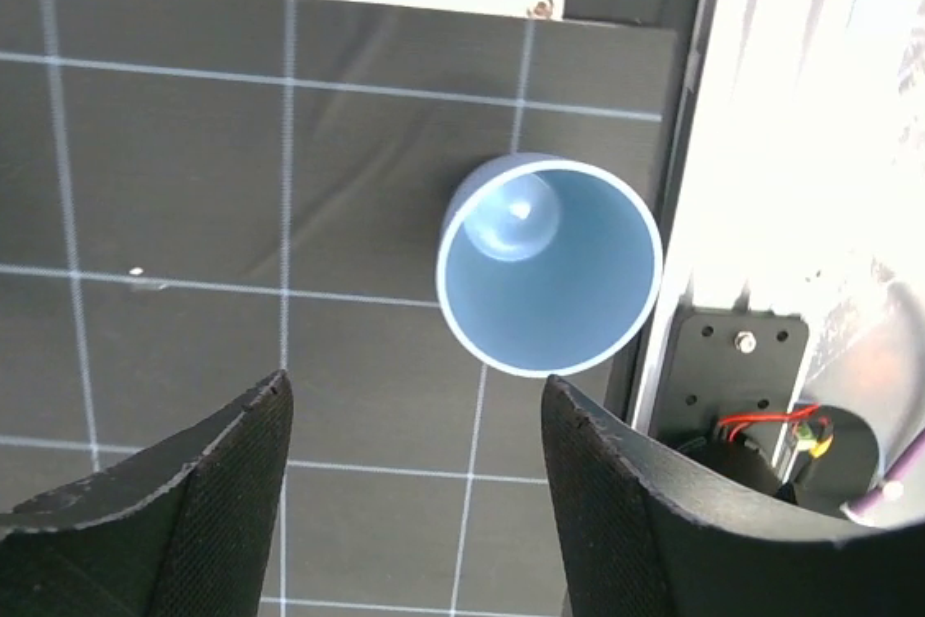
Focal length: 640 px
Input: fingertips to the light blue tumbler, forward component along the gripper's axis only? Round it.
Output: 15cm
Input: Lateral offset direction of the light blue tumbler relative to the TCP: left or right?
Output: Right
